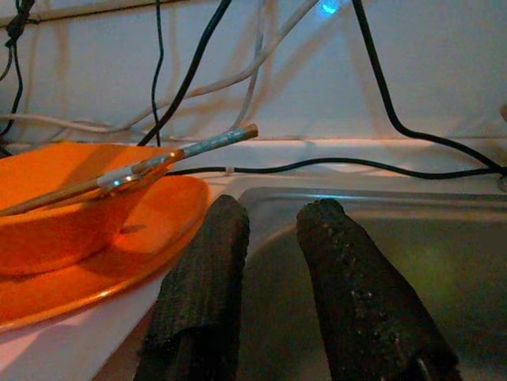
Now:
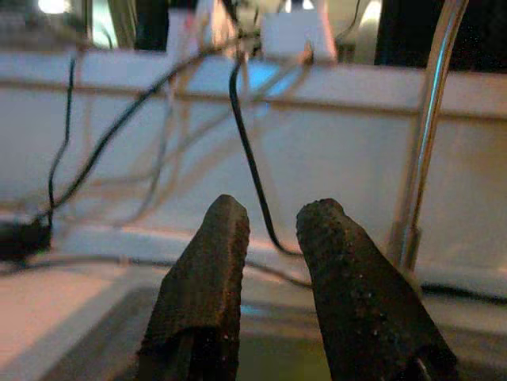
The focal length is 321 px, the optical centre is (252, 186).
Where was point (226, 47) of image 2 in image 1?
out of view
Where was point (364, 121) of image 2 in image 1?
out of view
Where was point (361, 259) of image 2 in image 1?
on the gripper
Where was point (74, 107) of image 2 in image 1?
[162, 21]
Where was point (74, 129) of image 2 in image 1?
[165, 45]
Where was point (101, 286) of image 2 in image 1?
[214, 190]
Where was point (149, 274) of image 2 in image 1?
[255, 179]
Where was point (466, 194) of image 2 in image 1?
out of view
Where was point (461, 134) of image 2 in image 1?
out of view
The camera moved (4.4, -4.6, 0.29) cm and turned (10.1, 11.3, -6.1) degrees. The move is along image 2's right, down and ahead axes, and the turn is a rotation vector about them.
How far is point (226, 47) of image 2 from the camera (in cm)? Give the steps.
Match in image 1: out of view, so can't triangulate
Depth ~ 34.8 cm
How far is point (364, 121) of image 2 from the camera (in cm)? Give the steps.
Match in image 1: out of view, so can't triangulate
Depth ~ 33.4 cm
